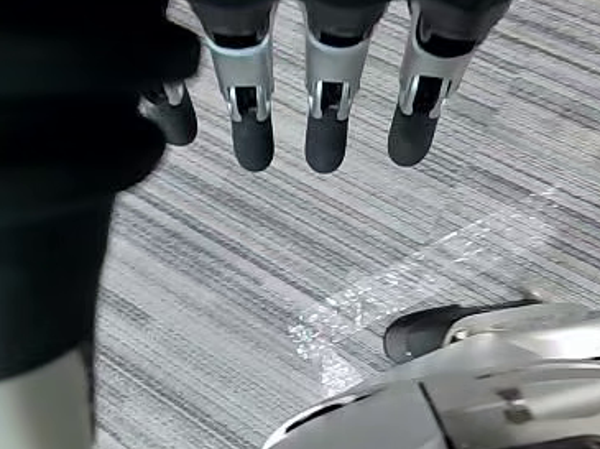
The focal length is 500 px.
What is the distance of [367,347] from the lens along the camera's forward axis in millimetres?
589

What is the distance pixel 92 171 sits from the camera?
0.059 metres

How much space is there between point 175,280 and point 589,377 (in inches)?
21.51

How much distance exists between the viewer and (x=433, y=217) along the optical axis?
59.5cm

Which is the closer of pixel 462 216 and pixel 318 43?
pixel 318 43

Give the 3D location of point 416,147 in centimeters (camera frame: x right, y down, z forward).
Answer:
(4.0, -2.6, 17.4)

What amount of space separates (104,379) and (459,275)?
482 mm

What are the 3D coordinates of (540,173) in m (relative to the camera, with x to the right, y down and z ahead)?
(0.270, -0.056, 0.574)

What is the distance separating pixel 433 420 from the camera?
13.7cm

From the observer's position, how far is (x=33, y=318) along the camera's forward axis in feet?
0.198

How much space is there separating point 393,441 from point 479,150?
51.8 cm

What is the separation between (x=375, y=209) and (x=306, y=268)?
0.111 meters

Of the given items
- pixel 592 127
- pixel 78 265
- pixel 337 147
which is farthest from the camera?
pixel 592 127

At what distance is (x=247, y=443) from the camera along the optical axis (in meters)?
0.600

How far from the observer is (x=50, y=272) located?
6.0 cm

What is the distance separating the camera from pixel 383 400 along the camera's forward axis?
6.01 inches

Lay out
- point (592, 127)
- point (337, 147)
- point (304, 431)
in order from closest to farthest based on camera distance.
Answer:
point (304, 431), point (337, 147), point (592, 127)

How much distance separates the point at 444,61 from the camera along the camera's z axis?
0.136 metres

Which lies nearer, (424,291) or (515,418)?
(515,418)

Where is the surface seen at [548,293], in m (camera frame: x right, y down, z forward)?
(0.279, 0.078, 0.558)

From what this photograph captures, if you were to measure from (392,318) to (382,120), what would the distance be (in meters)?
0.238

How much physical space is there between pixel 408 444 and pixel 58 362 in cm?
9.3

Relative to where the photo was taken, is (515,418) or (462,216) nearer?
(515,418)
